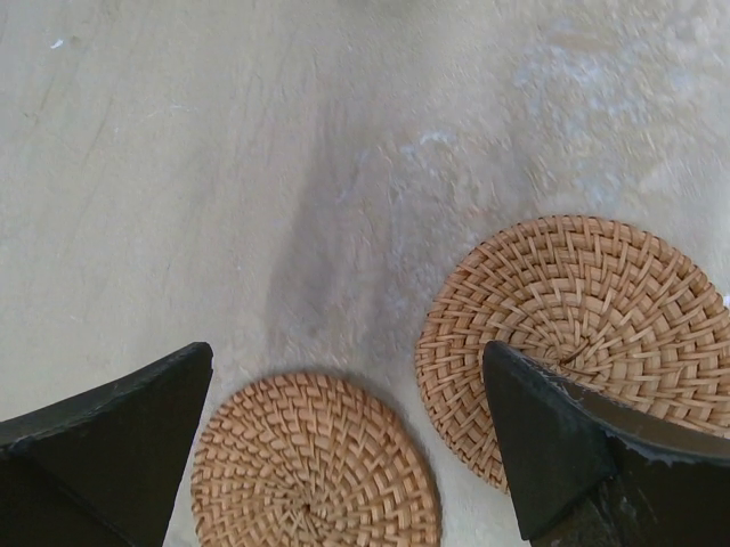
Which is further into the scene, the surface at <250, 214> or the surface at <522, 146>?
The surface at <250, 214>.
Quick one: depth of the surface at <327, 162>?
Approx. 18.1 cm.
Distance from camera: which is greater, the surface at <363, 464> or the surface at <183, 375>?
The surface at <363, 464>.
